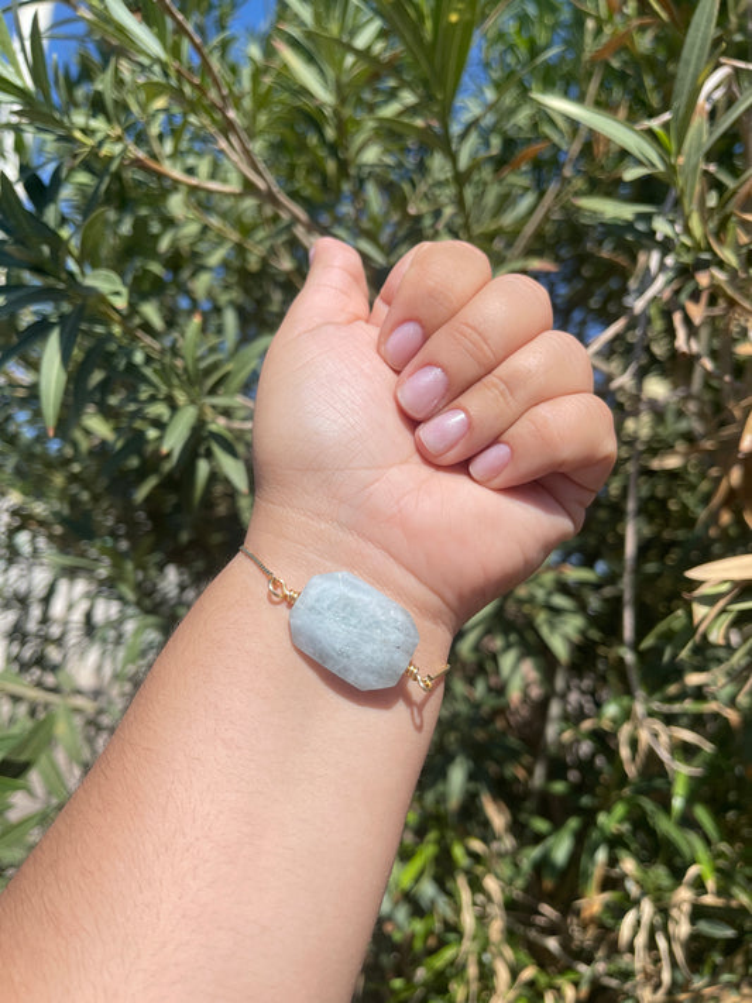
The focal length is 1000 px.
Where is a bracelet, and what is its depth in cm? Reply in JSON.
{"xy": [350, 629], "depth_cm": 23.8}
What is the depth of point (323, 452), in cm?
26.6
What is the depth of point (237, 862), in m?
0.223
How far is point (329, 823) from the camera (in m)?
0.233
